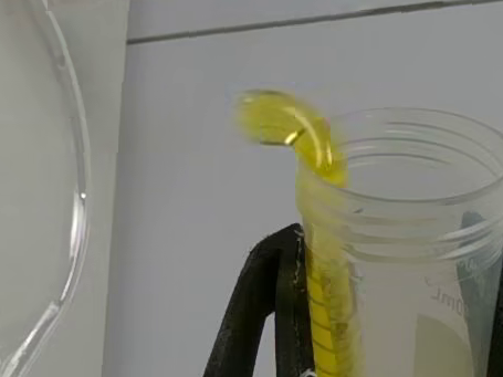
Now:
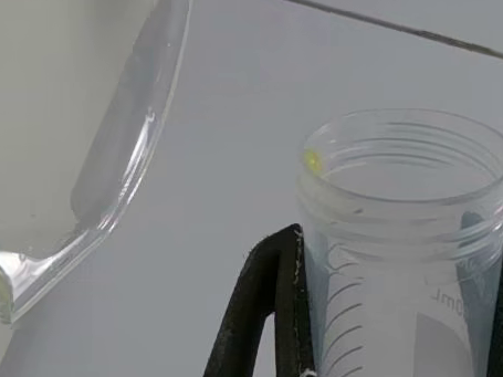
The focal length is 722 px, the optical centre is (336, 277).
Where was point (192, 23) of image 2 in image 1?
[162, 86]
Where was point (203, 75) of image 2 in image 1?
[187, 129]
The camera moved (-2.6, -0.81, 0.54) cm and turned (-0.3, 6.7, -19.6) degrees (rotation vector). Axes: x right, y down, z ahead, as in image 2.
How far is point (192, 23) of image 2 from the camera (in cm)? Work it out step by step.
In image 1: (162, 86)
Lens distortion: small
Without the rotation = (162, 86) rotated by (0.3, -6.7, 19.6) degrees = (150, 13)
Shift in x = 150 − 192 = -42 px
Pixels from centre = 150 − 336 = -186 px
Depth = (focal length × move right − pixels from centre × move ahead) / shift = (722 × (-2.6) − (-186) × 0.54) / (-42) = (-1877.2 − (-100.44)) / (-42) = -1776.76 / (-42) = 42.3 cm
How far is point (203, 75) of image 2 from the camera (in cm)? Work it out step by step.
In image 1: (187, 129)
Lens distortion: small
Without the rotation = (187, 129) rotated by (0.3, -6.7, 19.6) degrees = (159, 64)
Shift in x = 159 − 203 = -44 px
Pixels from centre = 159 − 336 = -177 px
Depth = (focal length × move right − pixels from centre × move ahead) / shift = (722 × (-2.6) − (-177) × 0.54) / (-44) = (-1877.2 − (-95.58)) / (-44) = -1781.62 / (-44) = 40.5 cm
